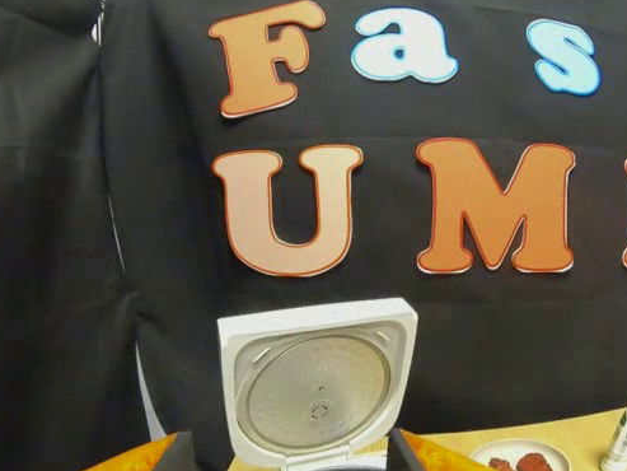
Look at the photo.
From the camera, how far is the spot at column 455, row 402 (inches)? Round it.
Close to 32 inches.
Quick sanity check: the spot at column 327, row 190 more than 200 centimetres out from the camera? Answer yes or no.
no
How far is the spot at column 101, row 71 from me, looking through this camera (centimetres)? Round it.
I'd estimate 91 centimetres.
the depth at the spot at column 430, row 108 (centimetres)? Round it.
81 centimetres.
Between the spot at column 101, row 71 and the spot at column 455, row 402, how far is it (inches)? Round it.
roughly 51 inches
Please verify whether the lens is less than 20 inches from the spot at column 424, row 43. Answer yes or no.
no
